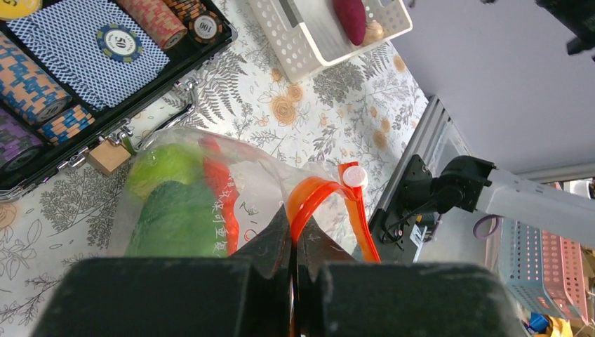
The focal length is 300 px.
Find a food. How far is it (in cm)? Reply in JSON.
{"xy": [353, 29], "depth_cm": 54.2}
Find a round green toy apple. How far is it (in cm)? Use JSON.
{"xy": [182, 166], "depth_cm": 26.4}
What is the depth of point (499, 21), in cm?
58.1
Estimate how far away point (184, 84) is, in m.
0.331
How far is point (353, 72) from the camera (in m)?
0.571
